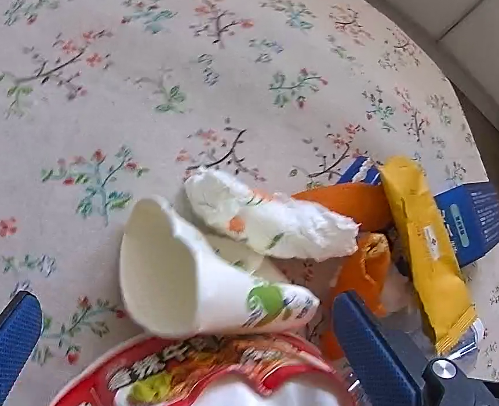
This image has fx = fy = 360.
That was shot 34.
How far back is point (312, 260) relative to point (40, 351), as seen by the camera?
4 cm.

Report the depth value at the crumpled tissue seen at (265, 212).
17 cm.

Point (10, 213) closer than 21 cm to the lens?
Yes.

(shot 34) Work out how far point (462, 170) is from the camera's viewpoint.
33 cm.

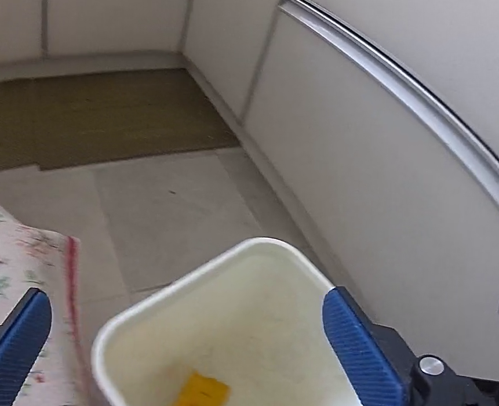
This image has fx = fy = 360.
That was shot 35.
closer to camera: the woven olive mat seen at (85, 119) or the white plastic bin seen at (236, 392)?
The white plastic bin.

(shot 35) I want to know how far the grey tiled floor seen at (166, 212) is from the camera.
67 cm.

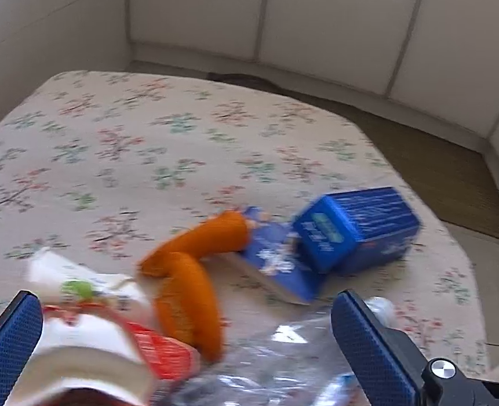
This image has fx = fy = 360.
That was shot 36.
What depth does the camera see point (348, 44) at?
88 cm.

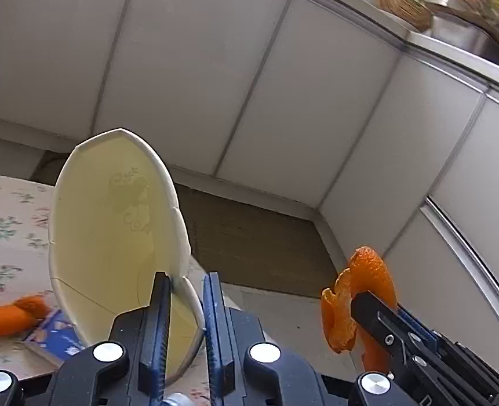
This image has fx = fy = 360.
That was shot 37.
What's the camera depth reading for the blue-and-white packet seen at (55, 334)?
30 cm.

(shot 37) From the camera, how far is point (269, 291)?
92 cm.

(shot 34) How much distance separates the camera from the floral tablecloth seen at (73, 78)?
19 cm.

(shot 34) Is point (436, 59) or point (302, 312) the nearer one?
Point (302, 312).

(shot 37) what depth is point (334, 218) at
115 cm.

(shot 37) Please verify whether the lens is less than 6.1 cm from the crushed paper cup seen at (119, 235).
No.

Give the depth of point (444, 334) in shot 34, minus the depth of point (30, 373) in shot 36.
6 cm.

